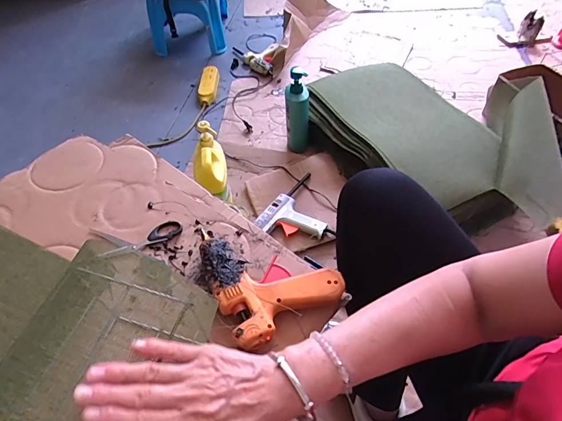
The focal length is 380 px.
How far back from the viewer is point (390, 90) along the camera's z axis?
3.554 ft

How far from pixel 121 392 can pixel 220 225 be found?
0.319 metres

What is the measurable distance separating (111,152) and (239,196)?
41.1 centimetres

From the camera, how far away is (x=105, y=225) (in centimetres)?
58.8

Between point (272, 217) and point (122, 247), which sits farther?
point (272, 217)

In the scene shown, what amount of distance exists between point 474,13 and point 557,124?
2.835 feet

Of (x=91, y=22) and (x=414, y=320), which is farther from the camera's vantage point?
(x=91, y=22)

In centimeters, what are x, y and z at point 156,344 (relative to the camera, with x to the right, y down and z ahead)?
(-10.6, 11.5, 32.5)

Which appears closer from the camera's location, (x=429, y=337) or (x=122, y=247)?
(x=429, y=337)

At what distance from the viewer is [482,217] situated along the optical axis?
95.1cm

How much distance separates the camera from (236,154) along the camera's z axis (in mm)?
1120

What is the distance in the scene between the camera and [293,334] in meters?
0.484

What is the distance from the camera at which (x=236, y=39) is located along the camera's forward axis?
1509 millimetres

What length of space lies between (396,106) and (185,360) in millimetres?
932

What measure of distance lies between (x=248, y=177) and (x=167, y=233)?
1.759 feet

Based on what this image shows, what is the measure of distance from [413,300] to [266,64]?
1.186m

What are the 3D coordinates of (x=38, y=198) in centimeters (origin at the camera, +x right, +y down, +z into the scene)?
(-39.1, -1.9, 61.4)

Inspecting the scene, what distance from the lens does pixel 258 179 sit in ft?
3.439

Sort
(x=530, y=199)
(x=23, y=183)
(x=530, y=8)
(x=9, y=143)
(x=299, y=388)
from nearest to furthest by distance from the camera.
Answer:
(x=299, y=388) < (x=23, y=183) < (x=530, y=199) < (x=9, y=143) < (x=530, y=8)

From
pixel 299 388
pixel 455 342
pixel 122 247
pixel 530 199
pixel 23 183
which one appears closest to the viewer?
pixel 299 388

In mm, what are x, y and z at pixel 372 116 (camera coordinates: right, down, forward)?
(247, -254, 1028)

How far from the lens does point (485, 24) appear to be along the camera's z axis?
5.058 ft

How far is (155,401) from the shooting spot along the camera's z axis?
11.75 inches
